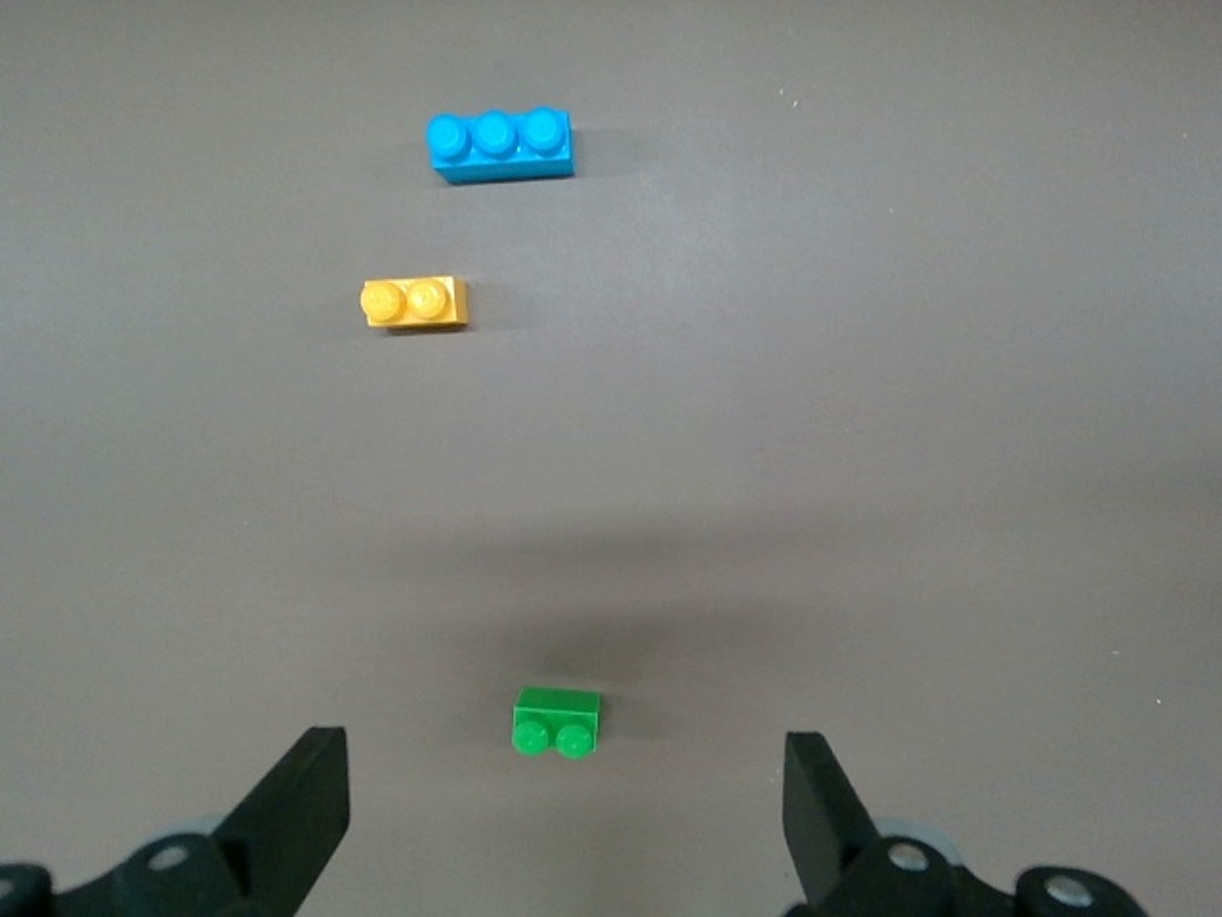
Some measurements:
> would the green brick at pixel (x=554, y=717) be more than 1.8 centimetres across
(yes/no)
yes
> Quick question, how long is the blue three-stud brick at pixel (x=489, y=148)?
9.3 centimetres
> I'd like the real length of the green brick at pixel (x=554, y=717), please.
6.3 centimetres
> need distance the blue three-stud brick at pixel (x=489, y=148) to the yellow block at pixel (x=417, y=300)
11.1 centimetres
